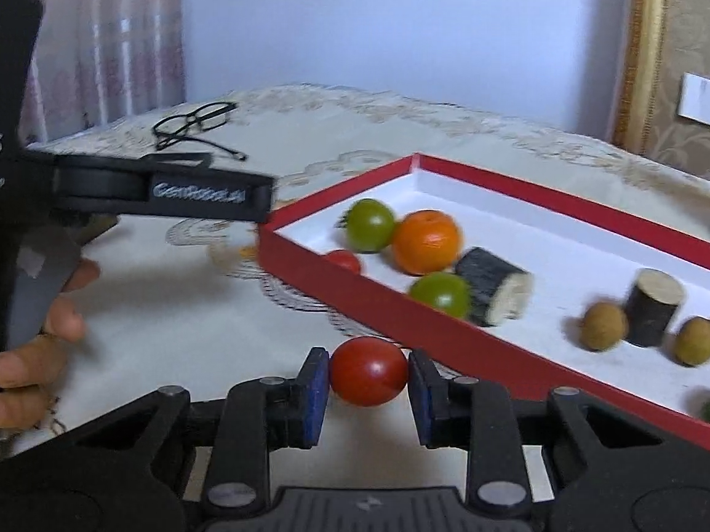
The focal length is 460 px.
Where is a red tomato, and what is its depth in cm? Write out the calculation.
Location: (368, 379)
Edges: (369, 336), (369, 407)
Span in pixels = 407 − 336 = 71 px
Physical span ≈ 2.1 cm
Depth = focal length × physical span / span in pixels = 460 × 2.1 / 71 = 13.6 cm
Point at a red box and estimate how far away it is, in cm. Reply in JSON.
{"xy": [496, 357], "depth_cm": 19.1}
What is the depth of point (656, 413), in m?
0.149
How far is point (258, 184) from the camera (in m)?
0.171
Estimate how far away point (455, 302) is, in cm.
22.1
